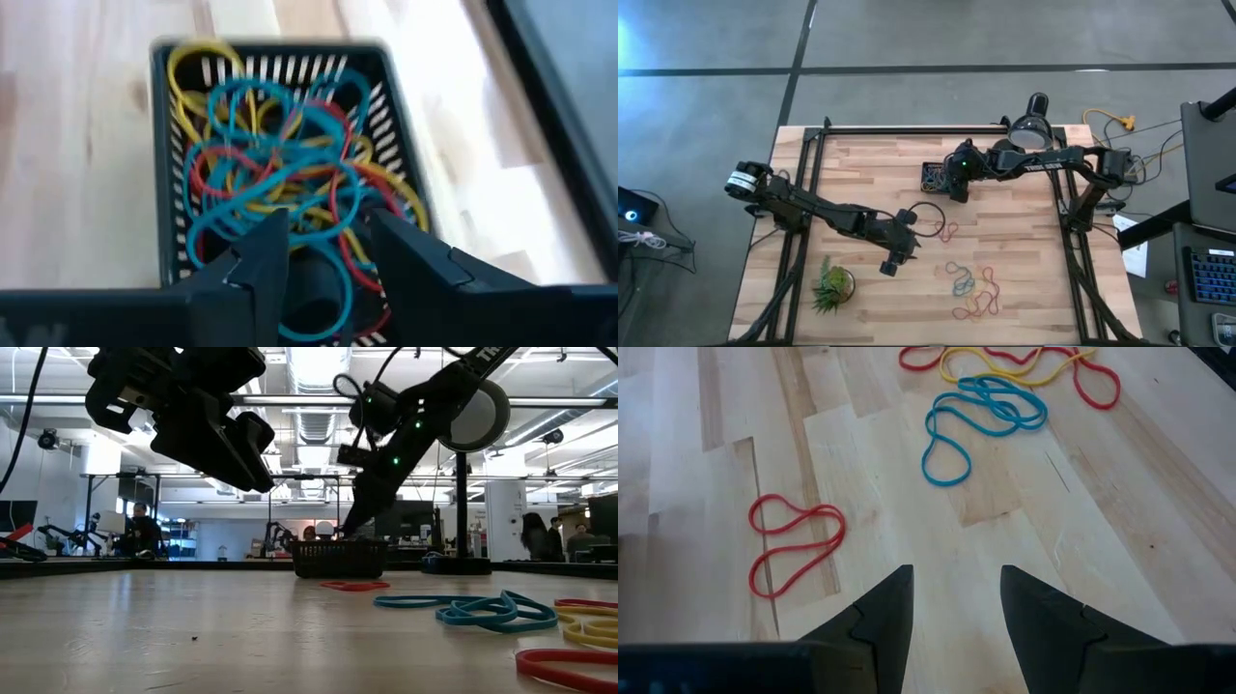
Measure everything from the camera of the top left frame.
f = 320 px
* **end effector tip to the bin near (167,168) distance (m):** 0.068
